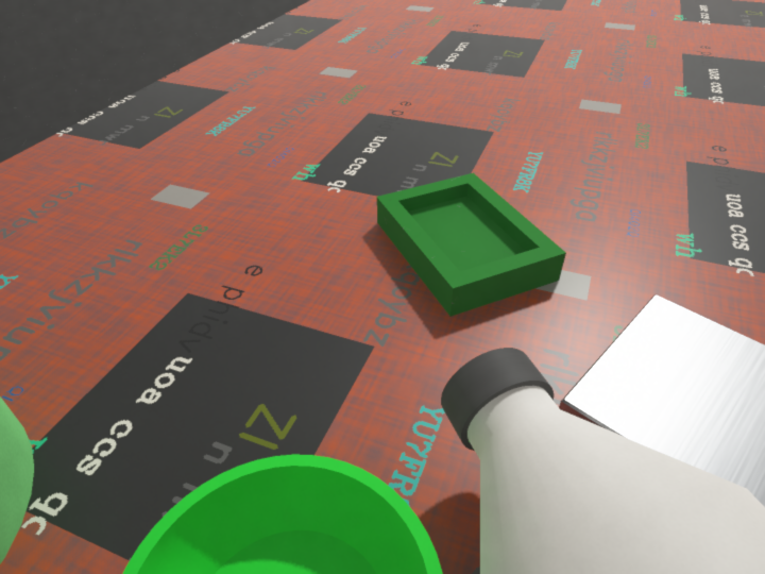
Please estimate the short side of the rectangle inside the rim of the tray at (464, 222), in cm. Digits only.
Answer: 4.1
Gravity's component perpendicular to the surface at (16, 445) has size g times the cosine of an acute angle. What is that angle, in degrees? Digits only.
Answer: 90
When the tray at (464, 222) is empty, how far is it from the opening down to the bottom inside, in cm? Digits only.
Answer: 0.8
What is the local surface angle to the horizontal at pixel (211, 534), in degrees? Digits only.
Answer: 60
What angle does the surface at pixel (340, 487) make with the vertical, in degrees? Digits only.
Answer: 14
